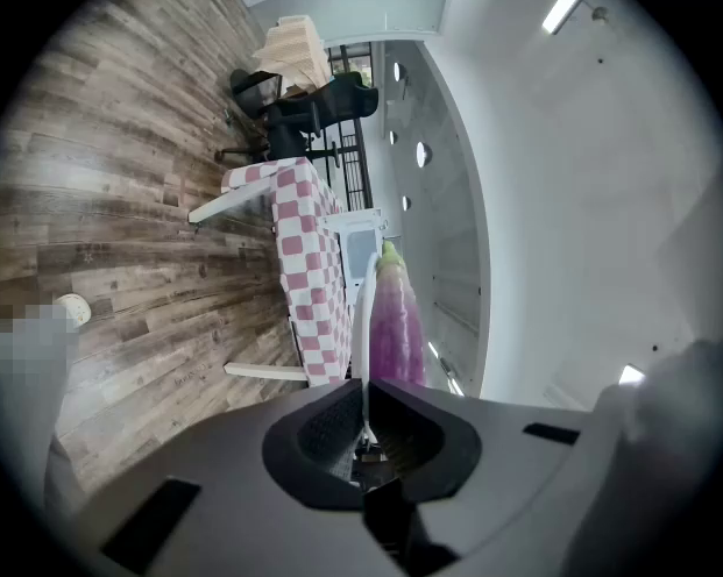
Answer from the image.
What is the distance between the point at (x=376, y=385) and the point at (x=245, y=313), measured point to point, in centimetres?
About 135 centimeters, straight-line.
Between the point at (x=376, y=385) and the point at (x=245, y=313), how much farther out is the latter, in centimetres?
The point at (x=245, y=313) is farther by 104 centimeters.
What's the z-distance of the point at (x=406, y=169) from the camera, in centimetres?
Roughly 507 centimeters.
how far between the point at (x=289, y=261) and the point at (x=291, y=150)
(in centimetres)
Just about 105 centimeters.
